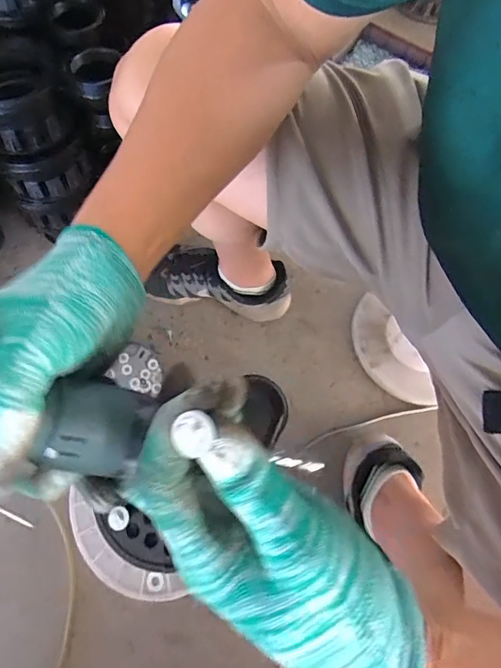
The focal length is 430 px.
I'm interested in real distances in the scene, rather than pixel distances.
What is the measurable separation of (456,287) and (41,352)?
330mm

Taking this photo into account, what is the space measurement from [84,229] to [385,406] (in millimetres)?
658

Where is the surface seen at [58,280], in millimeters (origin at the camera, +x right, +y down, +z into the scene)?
(-95, -27, 201)

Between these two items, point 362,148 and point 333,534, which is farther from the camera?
point 362,148

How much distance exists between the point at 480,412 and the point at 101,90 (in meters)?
0.511

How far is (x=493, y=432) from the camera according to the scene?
386 mm

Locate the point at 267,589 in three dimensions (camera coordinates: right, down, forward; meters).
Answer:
(0.004, 0.100, 0.201)

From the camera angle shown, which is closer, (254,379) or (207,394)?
(207,394)

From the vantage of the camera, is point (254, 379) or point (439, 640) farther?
point (254, 379)

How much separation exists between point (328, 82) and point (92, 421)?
340 mm

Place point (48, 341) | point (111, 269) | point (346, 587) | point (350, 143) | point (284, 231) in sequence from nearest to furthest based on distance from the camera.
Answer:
point (48, 341), point (346, 587), point (111, 269), point (350, 143), point (284, 231)

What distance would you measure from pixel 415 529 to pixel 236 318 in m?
0.386

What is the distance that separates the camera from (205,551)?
0.668 feet

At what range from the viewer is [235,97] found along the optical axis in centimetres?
25.8

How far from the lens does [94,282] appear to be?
0.691 ft

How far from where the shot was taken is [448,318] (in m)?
0.407

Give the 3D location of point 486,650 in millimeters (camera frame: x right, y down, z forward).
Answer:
(101, 135, 240)

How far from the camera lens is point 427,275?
1.340 ft

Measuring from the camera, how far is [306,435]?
2.441 feet

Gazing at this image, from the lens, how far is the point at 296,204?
1.317 feet

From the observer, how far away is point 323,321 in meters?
0.809

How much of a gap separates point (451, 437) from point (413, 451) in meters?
0.328

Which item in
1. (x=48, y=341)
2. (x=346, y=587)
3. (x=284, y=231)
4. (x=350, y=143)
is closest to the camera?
(x=48, y=341)
